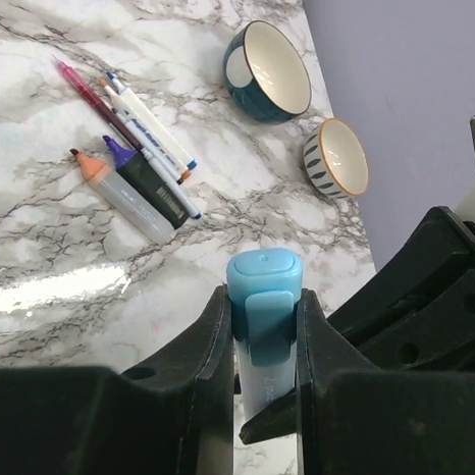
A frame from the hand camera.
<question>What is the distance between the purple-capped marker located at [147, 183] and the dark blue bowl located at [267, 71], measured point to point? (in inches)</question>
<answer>8.0</answer>
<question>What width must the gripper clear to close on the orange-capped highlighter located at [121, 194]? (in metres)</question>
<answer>0.022</answer>
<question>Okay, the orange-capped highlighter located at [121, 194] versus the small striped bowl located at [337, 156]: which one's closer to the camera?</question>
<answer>orange-capped highlighter</answer>
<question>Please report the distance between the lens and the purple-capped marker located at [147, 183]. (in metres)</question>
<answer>0.349</answer>
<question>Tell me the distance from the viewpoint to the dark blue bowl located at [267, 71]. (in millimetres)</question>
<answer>451</answer>
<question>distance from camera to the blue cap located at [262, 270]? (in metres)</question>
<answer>0.123</answer>
